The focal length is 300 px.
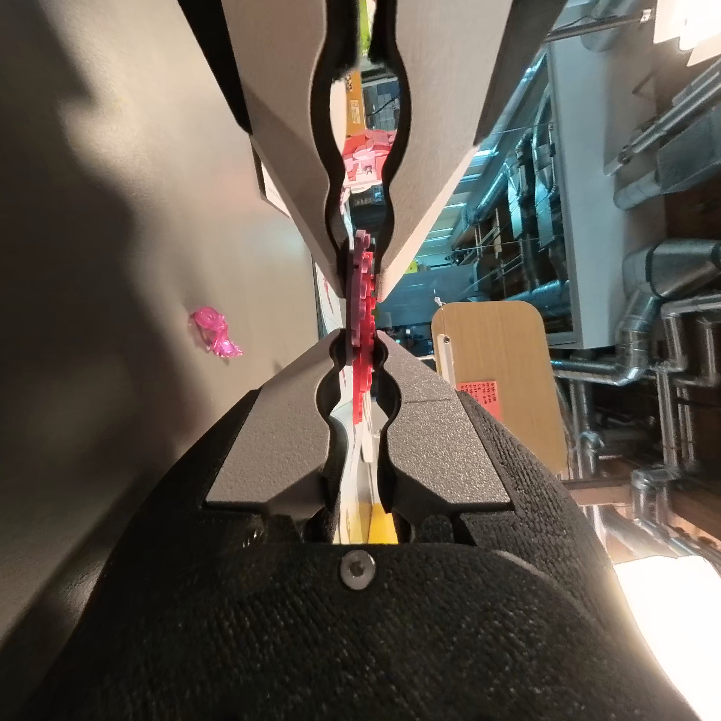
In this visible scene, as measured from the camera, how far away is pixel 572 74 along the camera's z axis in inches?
102.78

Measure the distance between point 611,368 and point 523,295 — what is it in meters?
2.207

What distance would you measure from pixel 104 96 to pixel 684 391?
3.723m

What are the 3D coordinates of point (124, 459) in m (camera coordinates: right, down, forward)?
(-0.060, 0.025, 0.077)

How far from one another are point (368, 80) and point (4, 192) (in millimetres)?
1090

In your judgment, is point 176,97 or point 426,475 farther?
point 176,97

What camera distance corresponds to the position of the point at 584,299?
2.679m

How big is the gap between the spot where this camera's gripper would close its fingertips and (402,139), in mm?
85

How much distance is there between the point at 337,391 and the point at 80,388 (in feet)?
0.225

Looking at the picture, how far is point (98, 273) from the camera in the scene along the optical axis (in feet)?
0.247

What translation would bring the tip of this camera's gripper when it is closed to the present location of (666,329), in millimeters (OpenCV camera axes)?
(2350, -225, 2171)

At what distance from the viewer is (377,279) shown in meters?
0.117

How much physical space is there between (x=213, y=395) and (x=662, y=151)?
10.804 ft

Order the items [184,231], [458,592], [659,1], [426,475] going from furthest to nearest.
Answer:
[659,1] > [184,231] > [426,475] > [458,592]

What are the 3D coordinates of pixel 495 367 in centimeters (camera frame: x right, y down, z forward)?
(25.6, 1.2, 57.5)

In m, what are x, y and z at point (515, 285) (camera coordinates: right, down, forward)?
(2.550, -1.242, 4.991)

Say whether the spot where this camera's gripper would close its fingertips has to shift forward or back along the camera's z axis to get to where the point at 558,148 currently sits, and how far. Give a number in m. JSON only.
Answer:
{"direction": "forward", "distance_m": 2.541}

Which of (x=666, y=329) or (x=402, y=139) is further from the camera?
(x=666, y=329)

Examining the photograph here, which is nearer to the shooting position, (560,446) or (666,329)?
(560,446)

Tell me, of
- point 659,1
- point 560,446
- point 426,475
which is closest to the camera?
point 426,475

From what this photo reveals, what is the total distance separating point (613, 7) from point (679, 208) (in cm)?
162.1

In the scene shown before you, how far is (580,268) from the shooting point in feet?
8.769

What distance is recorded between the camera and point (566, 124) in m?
2.642

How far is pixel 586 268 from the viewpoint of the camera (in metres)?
2.667

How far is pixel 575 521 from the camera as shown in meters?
0.061

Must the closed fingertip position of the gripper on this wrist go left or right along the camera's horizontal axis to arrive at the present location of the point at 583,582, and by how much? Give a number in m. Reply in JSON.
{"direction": "right", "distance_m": 0.039}

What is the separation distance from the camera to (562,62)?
103.12 inches
